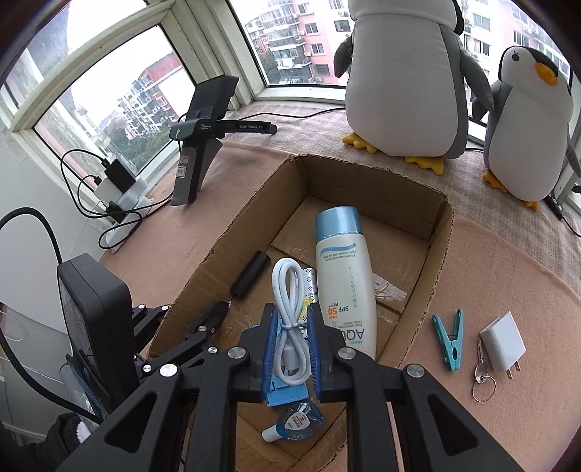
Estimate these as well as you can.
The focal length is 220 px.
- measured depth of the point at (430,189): 15.3 cm
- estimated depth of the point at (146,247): 32.5 cm
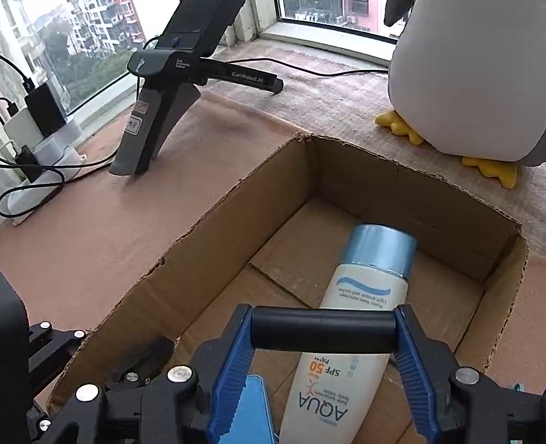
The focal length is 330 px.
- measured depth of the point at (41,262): 29.7 cm
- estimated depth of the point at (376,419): 15.8 cm
